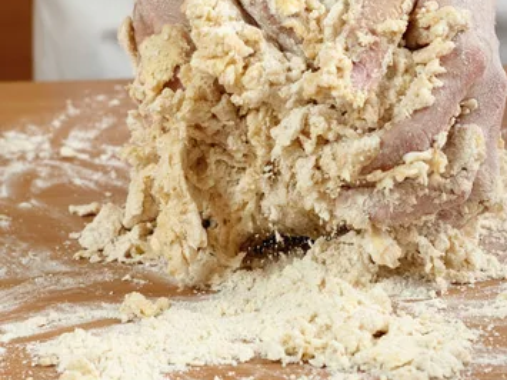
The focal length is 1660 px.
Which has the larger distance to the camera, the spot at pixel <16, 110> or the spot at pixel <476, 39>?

The spot at pixel <16, 110>

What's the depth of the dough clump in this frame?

Approx. 95.9 cm

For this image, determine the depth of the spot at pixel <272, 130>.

Approx. 96.6 cm

